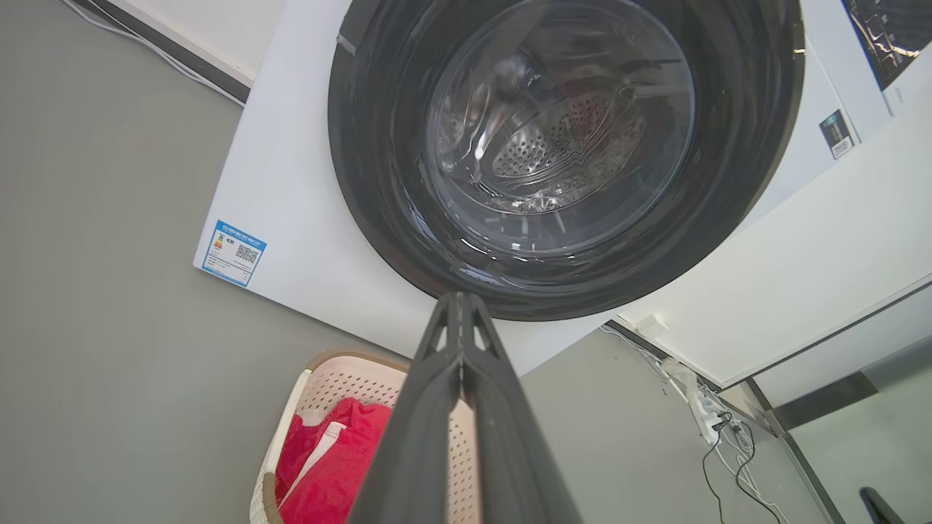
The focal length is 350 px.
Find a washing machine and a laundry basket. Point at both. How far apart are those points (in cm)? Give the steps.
Washing machine: pixel (515, 151), depth ≈ 44.5 cm
Laundry basket: pixel (351, 373), depth ≈ 46.8 cm
Gap across the image ≈ 35.9 cm
Depth gap = 46.8 − 44.5 = 2.3 cm
Distance = √(gap across the image² + depth gap²) = √(35.9² + 2.3²) = 36.0 cm
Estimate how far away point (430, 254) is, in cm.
46.3
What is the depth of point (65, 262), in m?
0.426
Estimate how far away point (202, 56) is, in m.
0.818
